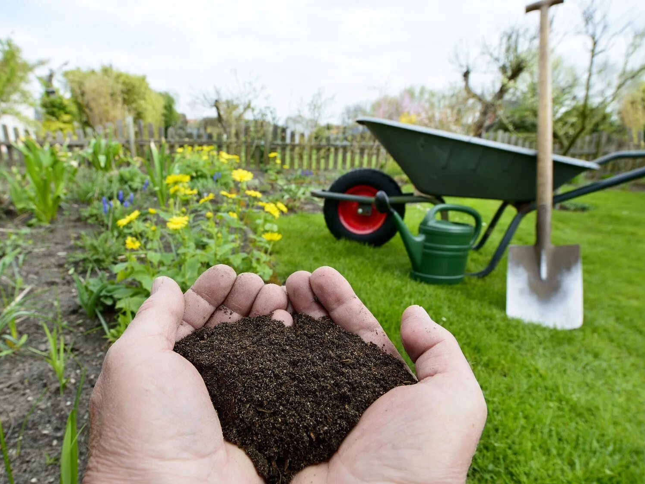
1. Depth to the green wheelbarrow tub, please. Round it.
1.52m
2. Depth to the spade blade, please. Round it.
1.29m
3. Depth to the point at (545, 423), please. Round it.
0.77m
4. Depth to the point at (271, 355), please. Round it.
0.59m
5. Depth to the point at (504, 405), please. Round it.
0.74m
